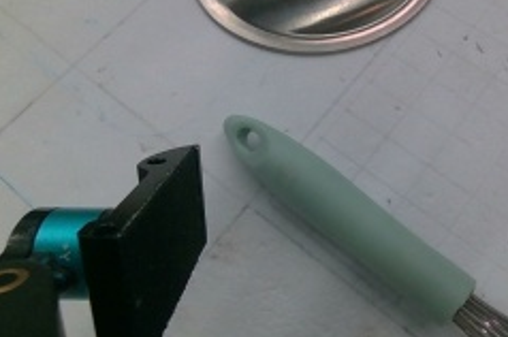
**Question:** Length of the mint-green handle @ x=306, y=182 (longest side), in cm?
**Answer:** About 12.6 centimetres.

